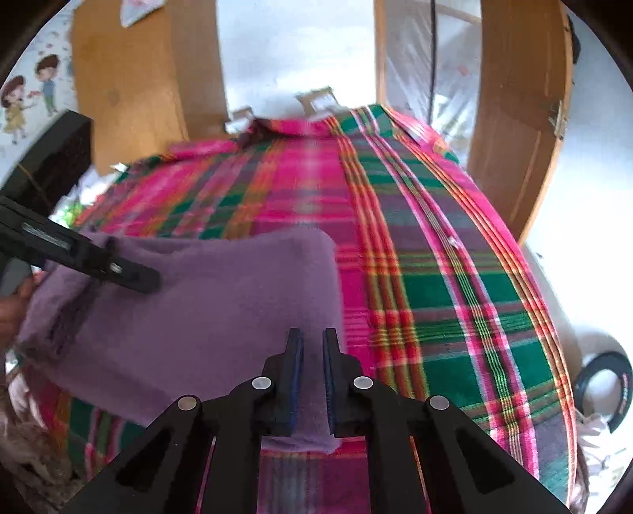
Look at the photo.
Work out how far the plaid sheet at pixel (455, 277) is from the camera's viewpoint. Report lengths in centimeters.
I'd estimate 18.3 cm.
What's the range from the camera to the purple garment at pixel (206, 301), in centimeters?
15.1 cm, roughly.
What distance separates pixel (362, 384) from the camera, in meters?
Looks like 0.077 m.
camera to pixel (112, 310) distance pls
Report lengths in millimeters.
152 mm.
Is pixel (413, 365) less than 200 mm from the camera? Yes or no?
Yes
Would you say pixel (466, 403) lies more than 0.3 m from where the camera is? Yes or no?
No
